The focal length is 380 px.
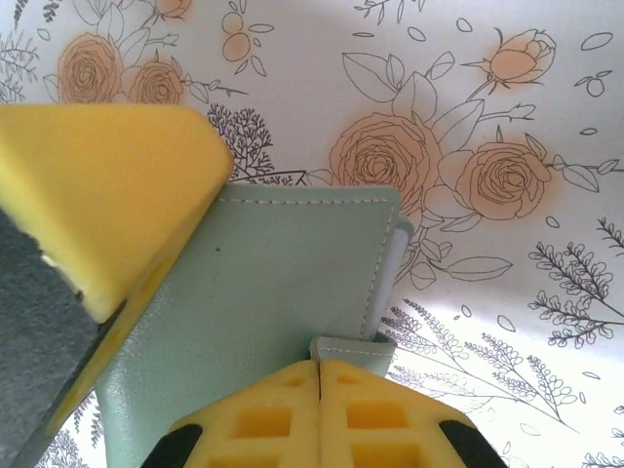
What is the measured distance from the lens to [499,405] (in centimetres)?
13.1

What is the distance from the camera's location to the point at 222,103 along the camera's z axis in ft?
0.518

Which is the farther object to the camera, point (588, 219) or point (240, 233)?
point (588, 219)

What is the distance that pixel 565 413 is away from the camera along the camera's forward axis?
0.408 feet

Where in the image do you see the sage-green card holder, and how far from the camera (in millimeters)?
(273,292), 97 millimeters

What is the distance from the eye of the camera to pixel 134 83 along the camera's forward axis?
0.172m

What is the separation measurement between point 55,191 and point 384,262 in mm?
79

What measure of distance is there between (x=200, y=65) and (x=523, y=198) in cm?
13.6

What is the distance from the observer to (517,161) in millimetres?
125

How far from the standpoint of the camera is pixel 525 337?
127mm

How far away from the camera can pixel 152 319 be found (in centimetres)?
9.1

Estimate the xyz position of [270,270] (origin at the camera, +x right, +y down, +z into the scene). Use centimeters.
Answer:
(-1.1, 0.9, 9.4)

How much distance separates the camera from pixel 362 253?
102 millimetres

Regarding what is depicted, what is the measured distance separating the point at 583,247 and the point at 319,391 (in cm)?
10.0

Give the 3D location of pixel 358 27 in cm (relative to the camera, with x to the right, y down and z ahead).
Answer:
(1.6, -7.6, 13.9)

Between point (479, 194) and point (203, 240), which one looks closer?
point (203, 240)

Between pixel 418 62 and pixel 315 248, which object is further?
pixel 418 62

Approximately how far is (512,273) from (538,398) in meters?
0.043
